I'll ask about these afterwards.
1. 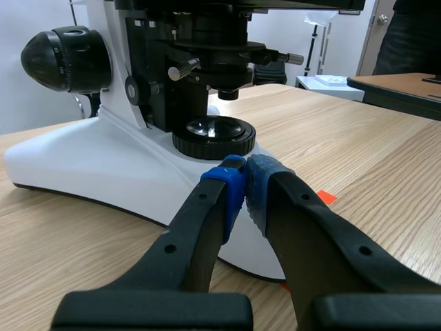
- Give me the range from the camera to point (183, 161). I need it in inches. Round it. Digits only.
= 8
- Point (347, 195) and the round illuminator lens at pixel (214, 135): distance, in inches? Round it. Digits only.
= 7
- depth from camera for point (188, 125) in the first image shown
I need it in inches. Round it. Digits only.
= 8
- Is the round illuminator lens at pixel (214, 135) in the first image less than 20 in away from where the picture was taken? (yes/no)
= yes
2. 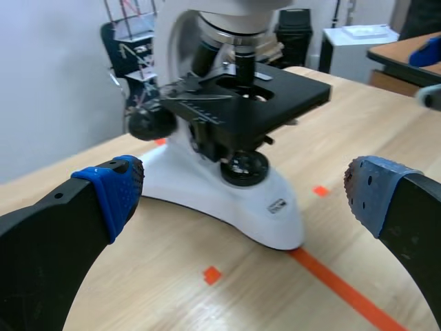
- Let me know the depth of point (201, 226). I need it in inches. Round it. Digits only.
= 15
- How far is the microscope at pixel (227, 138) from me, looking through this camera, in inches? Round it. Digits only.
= 9
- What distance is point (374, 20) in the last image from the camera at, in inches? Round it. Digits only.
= 90
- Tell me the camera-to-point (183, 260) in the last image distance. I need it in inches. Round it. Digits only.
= 14
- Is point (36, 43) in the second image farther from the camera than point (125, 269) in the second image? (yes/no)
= yes
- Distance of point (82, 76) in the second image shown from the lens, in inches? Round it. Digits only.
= 50
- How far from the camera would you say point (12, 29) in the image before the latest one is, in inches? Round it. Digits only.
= 39
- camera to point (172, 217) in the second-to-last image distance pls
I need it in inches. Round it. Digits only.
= 8
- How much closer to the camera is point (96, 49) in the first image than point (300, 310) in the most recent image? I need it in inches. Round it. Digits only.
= 3
